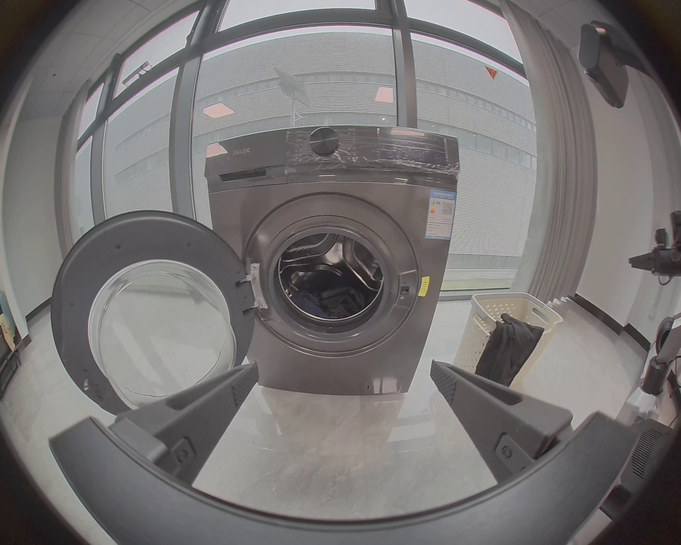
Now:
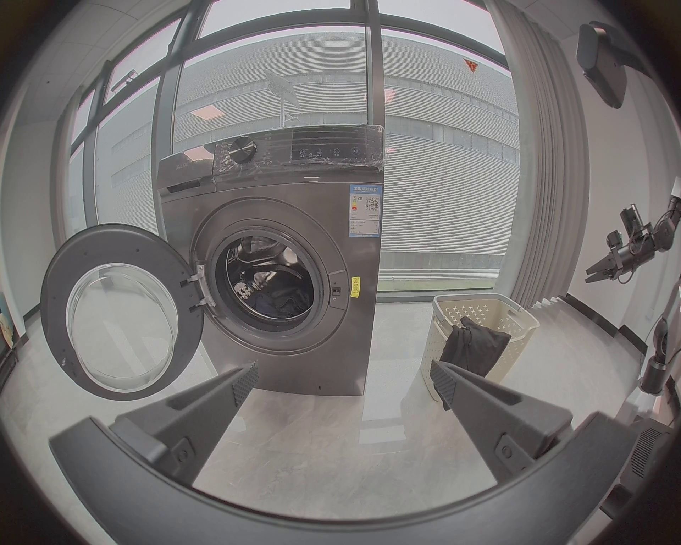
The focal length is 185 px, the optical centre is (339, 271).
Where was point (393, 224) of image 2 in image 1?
hidden
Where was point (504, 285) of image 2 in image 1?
[521, 285]
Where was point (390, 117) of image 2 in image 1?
[418, 121]
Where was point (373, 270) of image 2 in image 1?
[441, 271]
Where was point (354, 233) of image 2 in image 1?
[430, 235]
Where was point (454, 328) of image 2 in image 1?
[498, 323]
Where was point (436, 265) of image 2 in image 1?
[458, 266]
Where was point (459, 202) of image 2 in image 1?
[480, 206]
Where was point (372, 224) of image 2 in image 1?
[446, 227]
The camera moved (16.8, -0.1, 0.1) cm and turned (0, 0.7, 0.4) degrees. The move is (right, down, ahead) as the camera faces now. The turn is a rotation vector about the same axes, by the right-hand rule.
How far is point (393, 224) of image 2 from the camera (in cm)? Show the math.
Same point in image 1: hidden, so can't triangulate
Depth: about 113.7 cm
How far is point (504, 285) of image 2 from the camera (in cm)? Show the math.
Same point in image 1: (521, 285)
Lens distortion: too large to triangulate
Depth: about 106.7 cm
